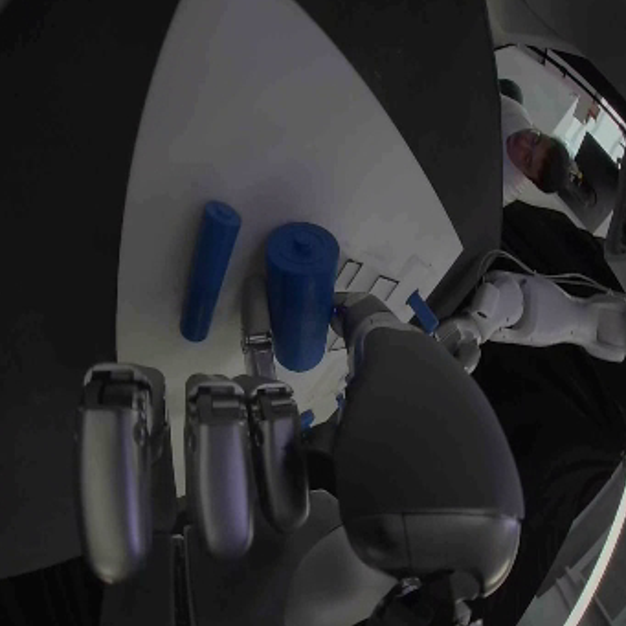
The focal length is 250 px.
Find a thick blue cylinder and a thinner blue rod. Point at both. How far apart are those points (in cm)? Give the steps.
Thick blue cylinder: pixel (300, 290), depth ~ 10.3 cm
Thinner blue rod: pixel (208, 268), depth ~ 8.7 cm
Difference in the image plane ~ 3.5 cm
Depth difference = 10.3 - 8.7 = 1.6 cm
Total distance = sqrt(difference in the image plane**2 + depth difference**2) = sqrt(3.5**2 + 1.6**2) = 3.8 cm
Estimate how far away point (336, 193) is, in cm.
11.9
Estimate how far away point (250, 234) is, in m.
0.105
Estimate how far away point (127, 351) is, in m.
0.101
